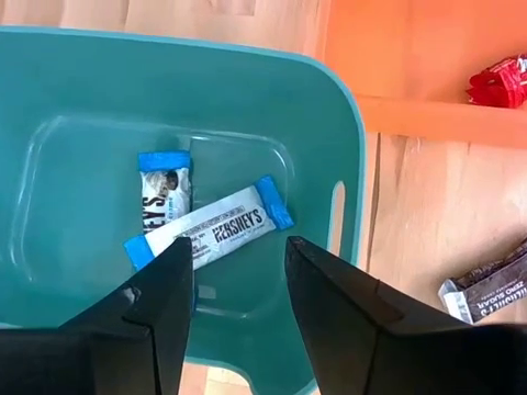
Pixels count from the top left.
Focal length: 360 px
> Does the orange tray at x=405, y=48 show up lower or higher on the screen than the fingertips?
higher
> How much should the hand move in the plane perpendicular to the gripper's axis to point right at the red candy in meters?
right by 0.148, then up by 0.045
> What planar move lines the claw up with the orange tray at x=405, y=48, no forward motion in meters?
right by 0.112, then up by 0.064
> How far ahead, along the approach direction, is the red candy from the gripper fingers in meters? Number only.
0.106
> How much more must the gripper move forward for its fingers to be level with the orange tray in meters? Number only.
0.150
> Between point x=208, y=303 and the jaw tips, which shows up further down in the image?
point x=208, y=303
